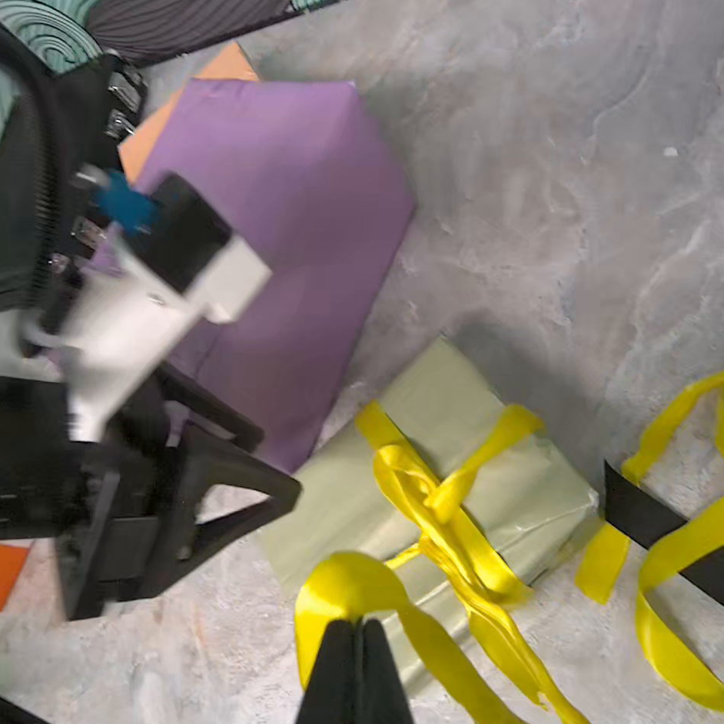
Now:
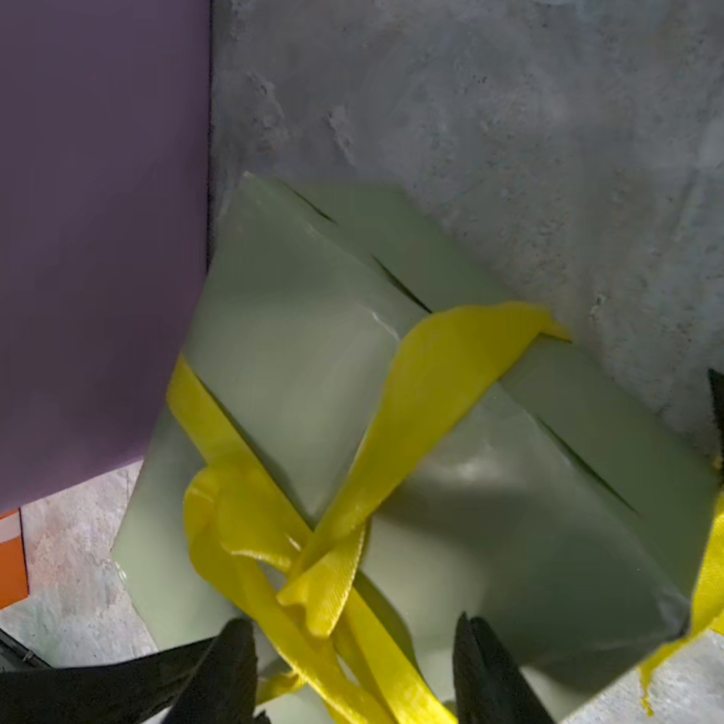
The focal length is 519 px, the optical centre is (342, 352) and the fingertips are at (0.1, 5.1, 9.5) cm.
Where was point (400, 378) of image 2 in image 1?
[499, 423]
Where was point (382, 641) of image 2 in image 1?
[468, 526]
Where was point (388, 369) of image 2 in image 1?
[493, 420]
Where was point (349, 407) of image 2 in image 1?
[471, 433]
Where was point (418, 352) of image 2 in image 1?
[507, 415]
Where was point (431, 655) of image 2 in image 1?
[494, 530]
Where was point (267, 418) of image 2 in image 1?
[425, 431]
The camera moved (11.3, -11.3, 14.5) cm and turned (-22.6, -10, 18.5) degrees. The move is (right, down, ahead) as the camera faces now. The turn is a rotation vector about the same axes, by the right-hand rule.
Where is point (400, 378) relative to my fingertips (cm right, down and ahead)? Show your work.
Match in image 1: (499, 423)
Lens distortion: small
Corrected for the turn = (499, 423) rotated by (22.6, 10, -18.5) degrees = (595, 138)
Disparity in y = 138 - 378 = -240 px
Pixels from centre = 138 - 352 = -214 px
Depth = (focal length * move down - pixels from centre * move ahead) / disparity = (519 * (-11.3) - (-214) * 14.5) / (-240) = (-5864.7 - (-3103)) / (-240) = -2761.7 / (-240) = 11.5 cm
Right of the camera = (x - centre x) * depth / focal length = (400 - 342) * 11.5 / 519 = 1.3 cm
Down from the camera = (y - centre y) * depth / focal length = (378 - 352) * 11.5 / 519 = 0.6 cm
Offset = (right, down, depth) - fingertips = (1.3, 0.6, 11.5) - (0.1, 5.1, 9.5) = (1.2, -4.5, 2.0) cm
If I closed now, would that point be between the fingertips? no
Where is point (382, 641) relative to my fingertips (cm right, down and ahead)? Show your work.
Match in image 1: (468, 526)
Lens distortion: small
Corrected for the turn = (468, 526) rotated by (22.6, 10, -18.5) degrees = (580, 257)
Disparity in y = 257 - 641 = -384 px
Pixels from centre = 257 - 352 = -95 px
Depth = (focal length * move down - pixels from centre * move ahead) / disparity = (519 * (-11.3) - (-95) * 14.5) / (-384) = (-5864.7 - (-1377.5)) / (-384) = -4487.2 / (-384) = 11.7 cm
Right of the camera ~ 0.9 cm
Down from the camera ~ 6.1 cm
Offset = (right, down, depth) - fingertips = (0.9, 6.1, 11.7) - (0.1, 5.1, 9.5) = (0.8, 1.0, 2.2) cm
If I closed now, would that point be between the fingertips? no
